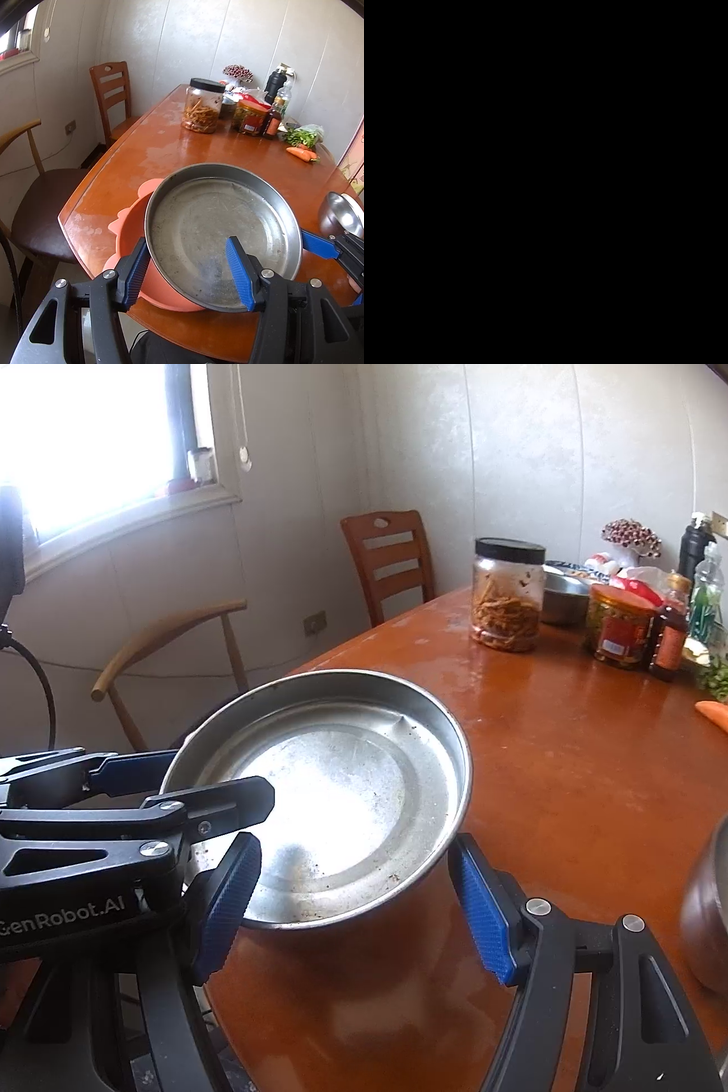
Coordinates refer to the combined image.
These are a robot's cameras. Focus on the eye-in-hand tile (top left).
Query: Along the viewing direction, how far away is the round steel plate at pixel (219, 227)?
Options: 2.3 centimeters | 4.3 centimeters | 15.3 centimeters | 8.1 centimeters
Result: 15.3 centimeters
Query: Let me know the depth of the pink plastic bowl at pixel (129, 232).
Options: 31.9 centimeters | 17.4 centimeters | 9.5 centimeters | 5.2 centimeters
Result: 17.4 centimeters
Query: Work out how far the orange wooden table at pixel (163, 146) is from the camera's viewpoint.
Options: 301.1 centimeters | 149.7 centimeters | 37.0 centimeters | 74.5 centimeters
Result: 37.0 centimeters
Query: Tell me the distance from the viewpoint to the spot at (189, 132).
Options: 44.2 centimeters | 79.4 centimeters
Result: 44.2 centimeters
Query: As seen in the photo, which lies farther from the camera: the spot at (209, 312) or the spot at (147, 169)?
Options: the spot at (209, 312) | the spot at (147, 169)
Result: the spot at (147, 169)
